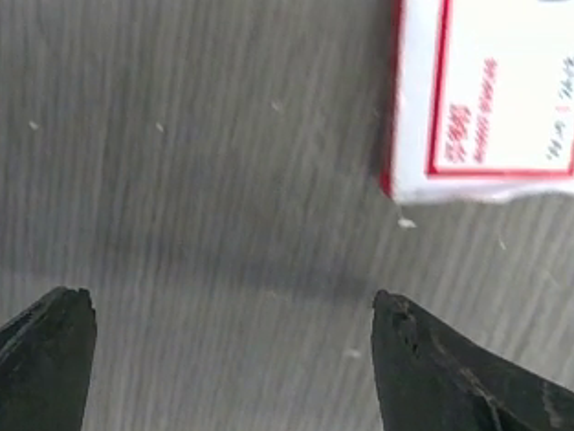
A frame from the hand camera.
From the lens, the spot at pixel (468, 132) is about 0.129 meters away.
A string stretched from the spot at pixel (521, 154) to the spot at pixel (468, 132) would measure 0.011 meters.
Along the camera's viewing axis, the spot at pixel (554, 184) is 0.135 meters out.
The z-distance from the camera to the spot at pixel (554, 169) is 0.133 meters.
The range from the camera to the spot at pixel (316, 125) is 0.140 meters.
